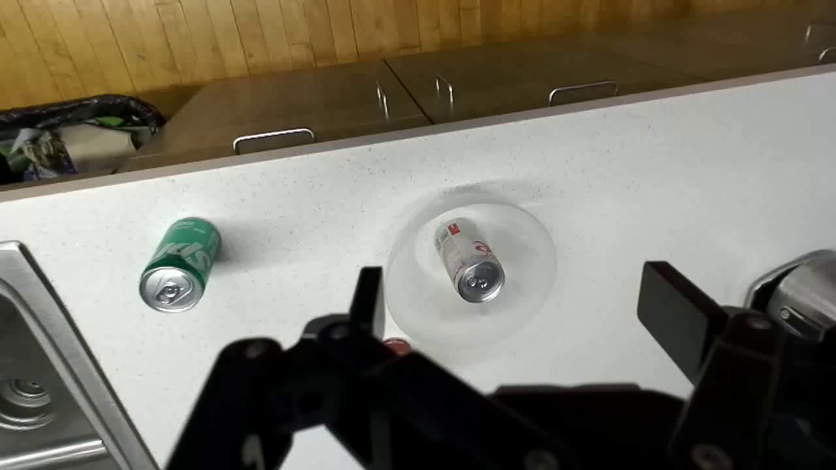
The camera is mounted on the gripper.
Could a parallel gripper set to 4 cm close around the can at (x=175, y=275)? no
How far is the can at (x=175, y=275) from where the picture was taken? approximately 44.8 cm
